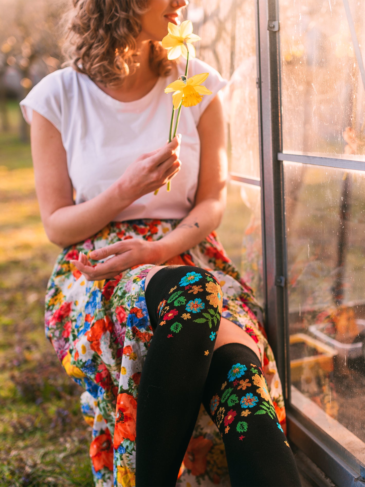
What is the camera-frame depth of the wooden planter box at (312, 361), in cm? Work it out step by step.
Opposite edges: (290, 361), (333, 361)
Real span parallel to the image plane: about 11.0 cm
Apparent span = 333 - 290 = 43 px
Focal length: about 440 px
Distance from the camera = focal length * real span / apparent span = 440 * 11.0 / 43 = 112.6 cm
